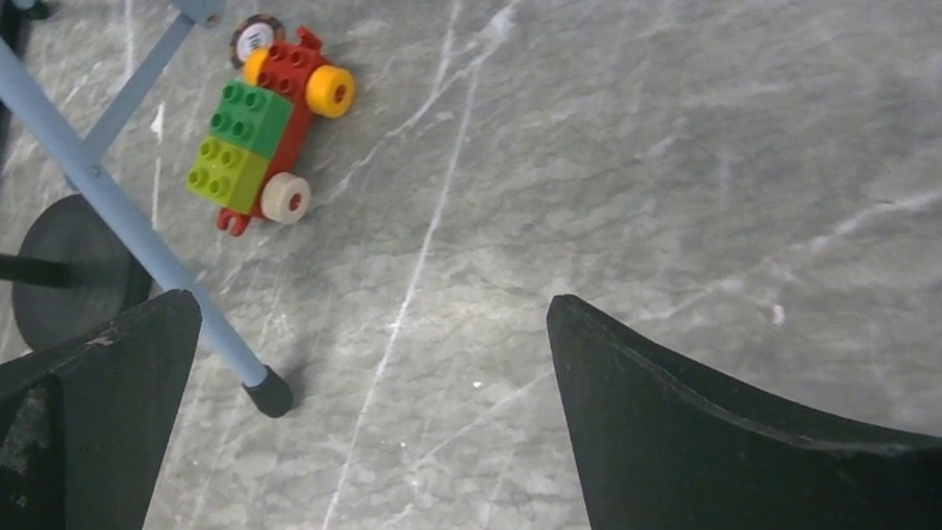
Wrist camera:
Prompt: if the hand moves 40 centimeters straight ahead, does it still fall short of the multicoloured block toy at <292, 89>
Reply YES or NO.
Response: NO

Prompt: if the hand moves 50 centimeters straight ahead, does it still fall short of the poker chip
Reply YES or NO.
Response: NO

Prompt: How far apart sideways are the gripper tips and the poker chip, and in what direction (cm)?
Response: left by 8.1 centimeters

Prompt: If the gripper were to line up with the multicoloured block toy at <292, 89>, would it shift left or right?
Response: left

